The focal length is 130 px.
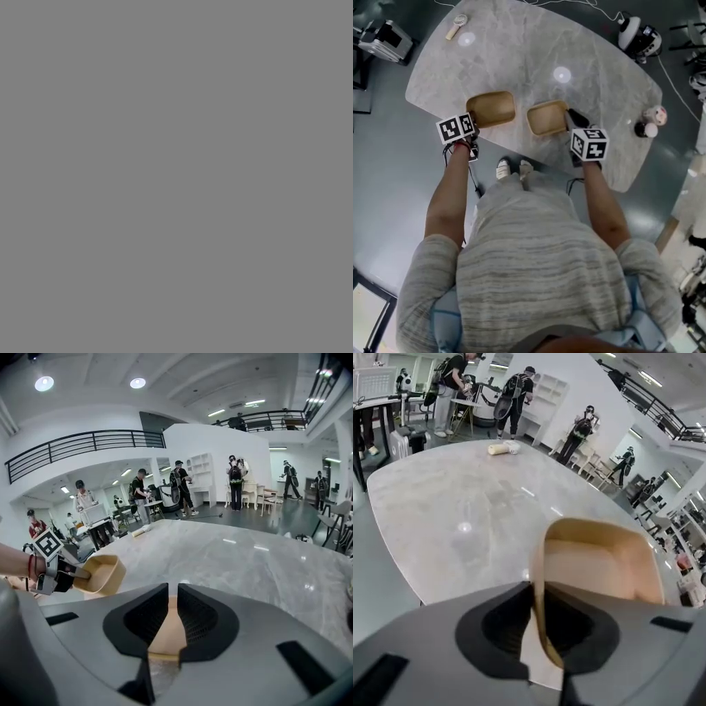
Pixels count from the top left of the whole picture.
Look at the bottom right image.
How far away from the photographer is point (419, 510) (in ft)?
0.555

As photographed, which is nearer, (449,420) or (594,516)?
(594,516)

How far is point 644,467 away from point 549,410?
13.584 ft

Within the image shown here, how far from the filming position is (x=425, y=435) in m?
0.614

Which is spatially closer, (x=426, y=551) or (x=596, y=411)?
(x=426, y=551)

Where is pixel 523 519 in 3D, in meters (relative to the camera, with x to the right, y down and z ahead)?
(-0.012, -0.018, 0.249)

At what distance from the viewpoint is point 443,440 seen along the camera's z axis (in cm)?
165.3

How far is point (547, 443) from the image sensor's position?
3.360 meters

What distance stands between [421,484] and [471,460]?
0.512 feet

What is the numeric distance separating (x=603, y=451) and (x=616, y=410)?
47.26 inches

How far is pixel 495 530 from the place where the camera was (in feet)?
0.684

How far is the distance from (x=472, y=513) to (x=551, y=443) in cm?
405.5

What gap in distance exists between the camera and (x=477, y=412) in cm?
229.5

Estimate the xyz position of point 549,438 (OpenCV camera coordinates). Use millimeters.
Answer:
(572, -2629, 3257)

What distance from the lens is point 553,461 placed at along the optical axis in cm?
56.9

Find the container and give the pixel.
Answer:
(603, 566)

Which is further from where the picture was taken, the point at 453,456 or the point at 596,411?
the point at 596,411

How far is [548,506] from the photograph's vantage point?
1.016 feet
